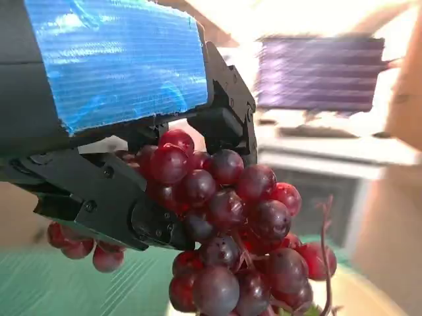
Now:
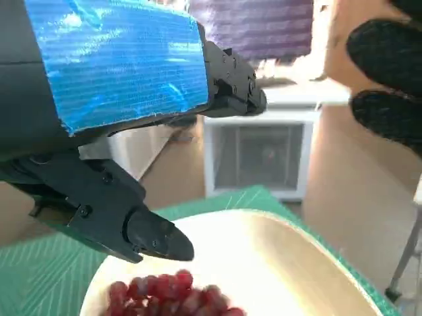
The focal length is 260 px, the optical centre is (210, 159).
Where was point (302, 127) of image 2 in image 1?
[356, 185]
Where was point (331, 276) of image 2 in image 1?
out of view
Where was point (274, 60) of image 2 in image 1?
[335, 112]
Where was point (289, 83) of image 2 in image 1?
[348, 136]
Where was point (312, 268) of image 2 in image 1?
out of view
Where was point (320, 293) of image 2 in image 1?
out of view
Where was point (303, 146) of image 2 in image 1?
[357, 203]
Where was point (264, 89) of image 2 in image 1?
[322, 139]
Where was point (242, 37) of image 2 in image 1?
[306, 87]
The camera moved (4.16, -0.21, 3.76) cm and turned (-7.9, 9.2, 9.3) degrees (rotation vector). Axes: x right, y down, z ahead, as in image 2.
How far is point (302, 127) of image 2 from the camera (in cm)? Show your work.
Same point in image 1: (356, 185)
Lens distortion: small
Corrected for the turn = (356, 185) rotated by (7.9, -9.2, -9.3) degrees = (305, 130)
Shift in x = 305 − 302 = 3 px, too small to triangulate
Depth by eye ≈ 146.4 cm
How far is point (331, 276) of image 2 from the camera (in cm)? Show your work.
Same point in image 1: out of view, so can't triangulate
Depth by eye ≈ 24.6 cm
